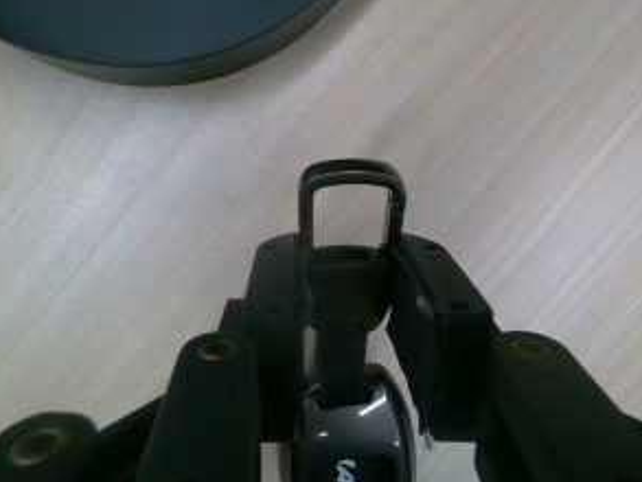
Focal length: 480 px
How far is the spot at pixel (367,213) from me, looking through this camera?
1. 6.1 inches
2. 1.5 inches
3. 3.0 inches
Answer: 1.
How far does the camera sit from the spot at pixel (480,169)?
1. 13.6 inches
2. 6.3 inches
Answer: 2.
How far does the spot at pixel (491,58) lie from the point of view of this shot?
1. 6.1 inches
2. 11.0 inches
Answer: 1.
In this image, is the spot at pixel (172,288) over 10 inches away from the camera?
1. No
2. Yes
Answer: 1.
How far from the camera would you say the spot at pixel (526,202) is?
1. 6.4 inches
2. 10.8 inches
Answer: 1.
Measure the spot at pixel (172,288) to the spot at pixel (491,58), straight line.
1. 8.7 inches
2. 14.9 inches
3. 5.0 inches
Answer: 3.
Compute the depth of the spot at pixel (347,152) in camera coordinates.
1. 9.0 inches
2. 6.0 inches
Answer: 2.
